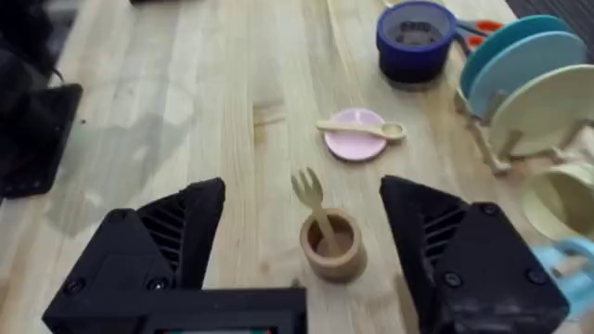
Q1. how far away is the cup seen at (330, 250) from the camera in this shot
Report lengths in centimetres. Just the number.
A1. 34.7

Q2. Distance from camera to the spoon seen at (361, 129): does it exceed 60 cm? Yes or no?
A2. no

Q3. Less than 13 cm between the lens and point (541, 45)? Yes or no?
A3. no

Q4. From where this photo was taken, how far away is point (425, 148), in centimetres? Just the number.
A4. 41.7

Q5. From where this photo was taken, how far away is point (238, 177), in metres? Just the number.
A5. 0.435

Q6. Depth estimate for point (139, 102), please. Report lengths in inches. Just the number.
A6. 20.9

